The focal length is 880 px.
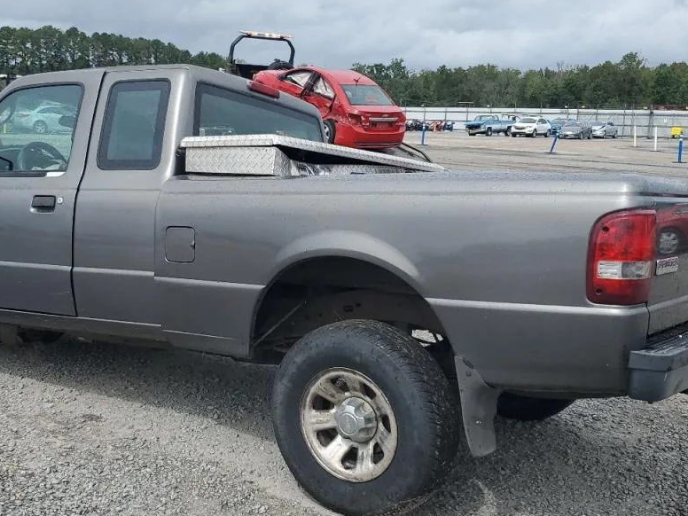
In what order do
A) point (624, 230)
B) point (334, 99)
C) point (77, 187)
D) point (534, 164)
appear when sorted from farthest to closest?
1. point (534, 164)
2. point (334, 99)
3. point (77, 187)
4. point (624, 230)

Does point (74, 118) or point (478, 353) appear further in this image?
point (74, 118)

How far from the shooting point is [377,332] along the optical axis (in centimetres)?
351

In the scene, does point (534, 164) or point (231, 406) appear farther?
point (534, 164)

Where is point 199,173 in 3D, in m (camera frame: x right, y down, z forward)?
(-0.68, -0.40, 4.13)

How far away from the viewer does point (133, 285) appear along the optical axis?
4.19m

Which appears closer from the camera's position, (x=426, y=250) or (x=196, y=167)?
(x=426, y=250)

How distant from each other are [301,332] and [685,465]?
1.95 meters

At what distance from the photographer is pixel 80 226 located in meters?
4.34

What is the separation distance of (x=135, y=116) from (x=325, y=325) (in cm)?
155

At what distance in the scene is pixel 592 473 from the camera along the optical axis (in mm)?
4207

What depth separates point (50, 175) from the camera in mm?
4550

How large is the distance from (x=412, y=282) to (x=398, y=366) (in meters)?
0.33

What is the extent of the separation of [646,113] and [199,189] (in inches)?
2569

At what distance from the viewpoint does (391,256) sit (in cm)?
344

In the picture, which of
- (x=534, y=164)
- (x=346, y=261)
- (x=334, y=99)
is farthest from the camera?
(x=534, y=164)

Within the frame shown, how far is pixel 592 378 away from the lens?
316cm

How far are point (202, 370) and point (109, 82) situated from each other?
193 cm

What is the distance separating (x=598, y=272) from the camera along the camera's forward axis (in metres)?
3.08

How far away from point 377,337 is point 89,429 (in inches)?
71.6

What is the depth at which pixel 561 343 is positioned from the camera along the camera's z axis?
316 centimetres

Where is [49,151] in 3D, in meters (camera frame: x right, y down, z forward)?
(-1.59, -0.58, 4.68)

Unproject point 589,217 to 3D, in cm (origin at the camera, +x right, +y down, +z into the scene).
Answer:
(83, -14, 309)
